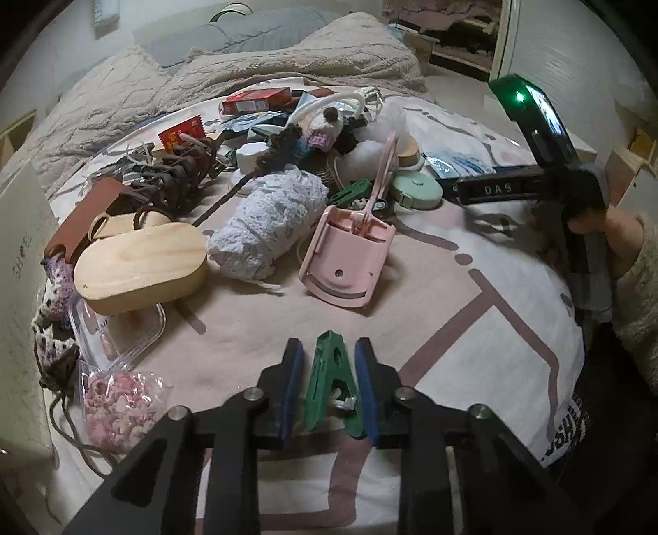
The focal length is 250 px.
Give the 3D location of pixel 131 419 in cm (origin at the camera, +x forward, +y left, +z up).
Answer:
(8.8, 10.2, -7.2)

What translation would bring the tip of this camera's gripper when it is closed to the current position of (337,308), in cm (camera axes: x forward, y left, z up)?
(0.7, -0.6, 2.0)

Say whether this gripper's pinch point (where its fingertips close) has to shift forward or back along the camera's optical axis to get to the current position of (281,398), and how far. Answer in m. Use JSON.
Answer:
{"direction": "back", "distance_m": 0.049}

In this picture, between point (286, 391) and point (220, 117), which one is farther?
point (220, 117)

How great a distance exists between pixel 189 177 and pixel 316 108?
12.0 centimetres

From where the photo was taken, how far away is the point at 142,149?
0.876ft

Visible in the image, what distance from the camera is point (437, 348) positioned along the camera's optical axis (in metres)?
0.12

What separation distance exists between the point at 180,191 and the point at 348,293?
162mm

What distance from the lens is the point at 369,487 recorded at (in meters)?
0.09

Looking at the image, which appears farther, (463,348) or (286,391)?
(463,348)

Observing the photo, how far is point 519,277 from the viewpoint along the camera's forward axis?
14.6 centimetres

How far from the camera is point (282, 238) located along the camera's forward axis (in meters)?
0.14

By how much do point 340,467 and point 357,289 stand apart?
0.298ft

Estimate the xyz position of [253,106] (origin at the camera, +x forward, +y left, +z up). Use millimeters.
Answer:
(269, 97, 235)

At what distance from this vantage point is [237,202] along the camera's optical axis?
19.6 cm

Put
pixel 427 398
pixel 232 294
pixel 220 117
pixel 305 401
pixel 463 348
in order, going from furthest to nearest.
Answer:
pixel 220 117 → pixel 232 294 → pixel 463 348 → pixel 305 401 → pixel 427 398

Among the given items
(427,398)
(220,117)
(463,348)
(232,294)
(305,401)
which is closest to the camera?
(427,398)

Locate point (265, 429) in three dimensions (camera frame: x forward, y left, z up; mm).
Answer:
(68, 19, -46)

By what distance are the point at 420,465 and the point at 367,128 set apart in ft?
0.72

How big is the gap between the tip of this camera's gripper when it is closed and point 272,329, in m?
0.03

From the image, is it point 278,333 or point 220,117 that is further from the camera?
point 220,117

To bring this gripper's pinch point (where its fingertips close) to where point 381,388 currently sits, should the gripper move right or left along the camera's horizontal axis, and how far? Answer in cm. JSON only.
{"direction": "right", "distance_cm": 2.0}

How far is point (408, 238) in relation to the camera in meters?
0.17

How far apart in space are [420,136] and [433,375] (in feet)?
0.95

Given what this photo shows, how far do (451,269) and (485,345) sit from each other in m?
0.05

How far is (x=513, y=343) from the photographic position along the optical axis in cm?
11.9

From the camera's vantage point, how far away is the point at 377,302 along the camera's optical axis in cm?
13.9
